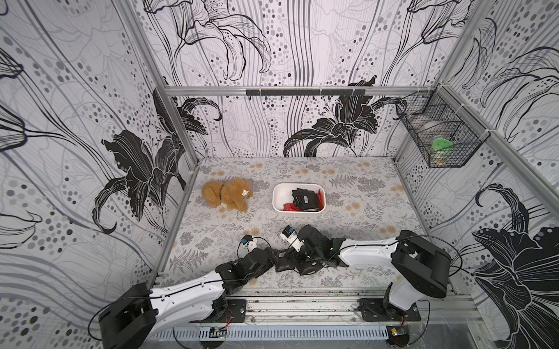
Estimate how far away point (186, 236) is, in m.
0.941
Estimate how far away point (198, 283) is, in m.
0.540
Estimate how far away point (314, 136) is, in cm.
116.9
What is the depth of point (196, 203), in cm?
105.2
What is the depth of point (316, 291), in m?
0.820
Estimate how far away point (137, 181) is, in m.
0.801
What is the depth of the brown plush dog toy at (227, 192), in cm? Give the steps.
Edge pixels: (224, 206), (230, 179)
True size ≈ 13.3 cm
Apparent size = √((230 − 224)² + (206 − 179)²) = 28 px
Focal length ≈ 210 px
Distance = focal length × true size ÷ apparent size = 210 × 13.3 ÷ 28 = 99.8 cm
